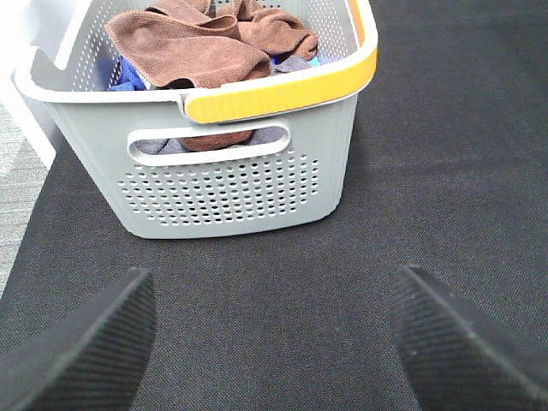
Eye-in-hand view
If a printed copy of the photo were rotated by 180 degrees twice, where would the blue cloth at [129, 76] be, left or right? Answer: left
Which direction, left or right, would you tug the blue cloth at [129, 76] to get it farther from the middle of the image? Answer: left
